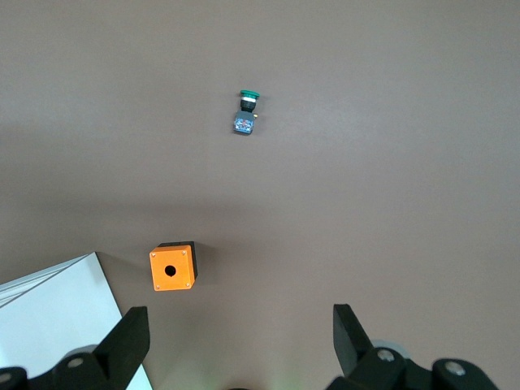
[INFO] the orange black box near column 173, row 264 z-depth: 597 millimeters
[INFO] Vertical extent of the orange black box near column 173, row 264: 63 millimeters
